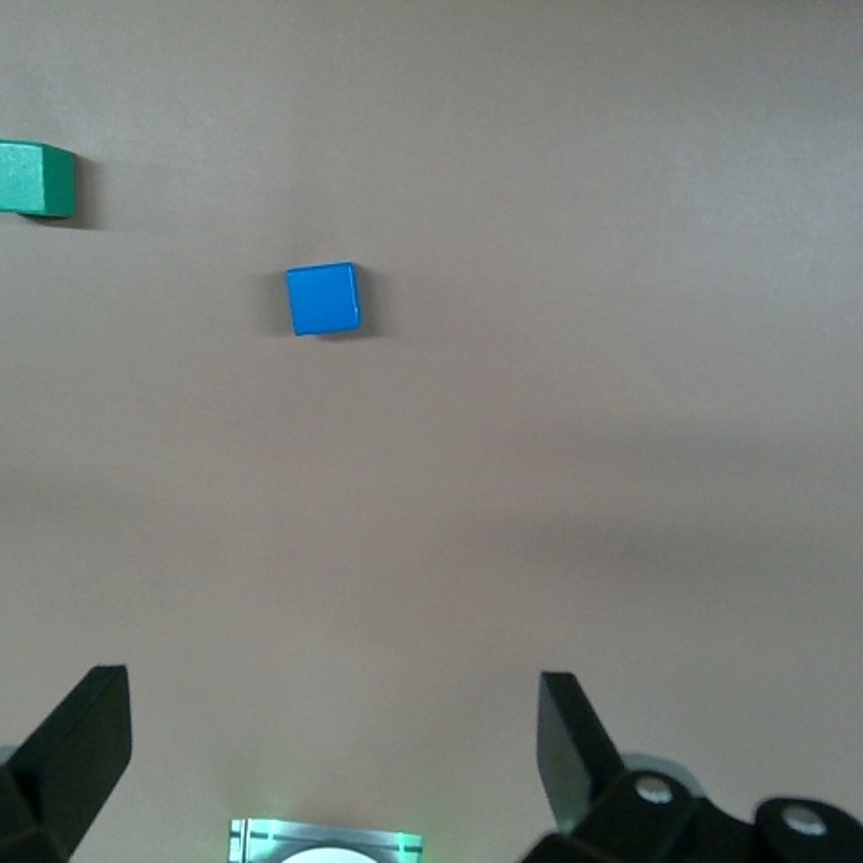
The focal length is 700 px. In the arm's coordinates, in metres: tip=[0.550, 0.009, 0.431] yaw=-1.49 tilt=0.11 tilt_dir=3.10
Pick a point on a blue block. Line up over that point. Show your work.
Blue block: pixel (320, 292)
Spot straight below the gripper: (376, 389)
Error right in the image ≈ -0.039 m
Error up in the image ≈ 0.082 m
Image right, in the arm's axes = (cos(yaw), sin(yaw)) = (cos(-1.49), sin(-1.49)) = (0.081, -0.997)
Image up, in the arm's axes = (-sin(yaw), cos(yaw)) = (0.997, 0.081)
Move = error right × image right + error up × image up = -0.039 × (0.081, -0.997) + 0.082 × (0.997, 0.081) = (0.079, 0.046) m
Target = tip + move = (0.550, 0.009) + (0.079, 0.046) = (0.629, 0.055) m
Length of the move = √(0.079² + 0.046²) = 0.091 m
Lined up already (within 0.02 m)? 0.091 ≥ 0.02, so no
